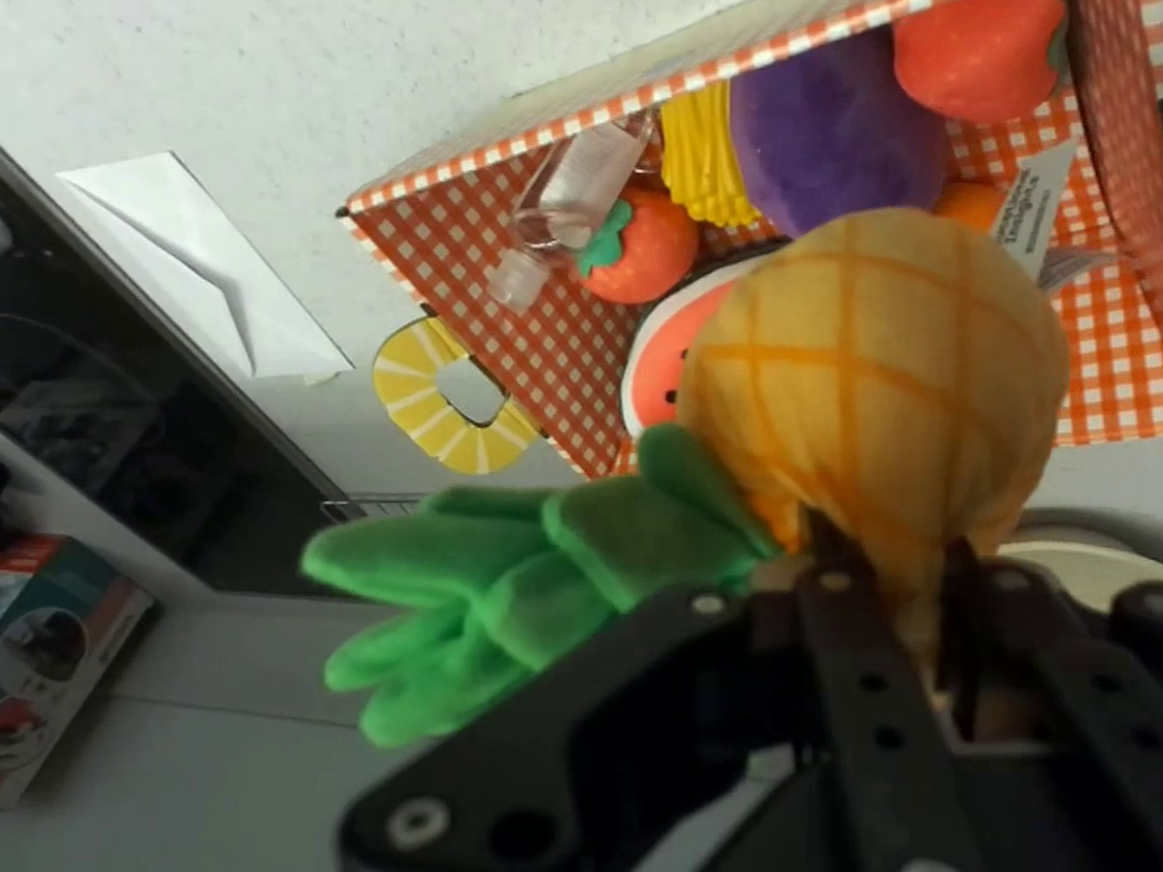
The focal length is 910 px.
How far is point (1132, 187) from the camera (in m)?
0.29
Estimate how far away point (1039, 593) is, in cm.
12.5
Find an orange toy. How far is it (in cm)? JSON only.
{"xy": [635, 260], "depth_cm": 37.6}
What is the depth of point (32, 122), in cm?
46.9
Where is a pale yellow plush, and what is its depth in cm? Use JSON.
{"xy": [872, 390], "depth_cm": 14.7}
